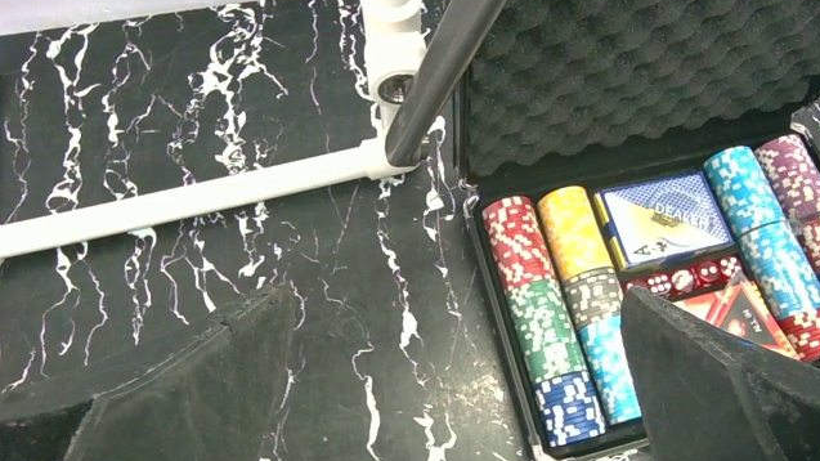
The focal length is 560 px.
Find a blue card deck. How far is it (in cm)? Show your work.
Pixel: (664, 215)
Opposite edges: (652, 180), (674, 260)
Size in pixels = sqrt((674 - 652)^2 + (260 - 180)^2) = 83 px
Actual size: about 6.5 cm
Distance from the camera = focal length * actual size / size in pixels = 560 * 6.5 / 83 = 43.9 cm
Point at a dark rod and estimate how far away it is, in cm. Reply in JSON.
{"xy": [443, 61], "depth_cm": 26.7}
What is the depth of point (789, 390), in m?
0.08
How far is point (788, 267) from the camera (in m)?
0.40
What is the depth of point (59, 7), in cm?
52.5
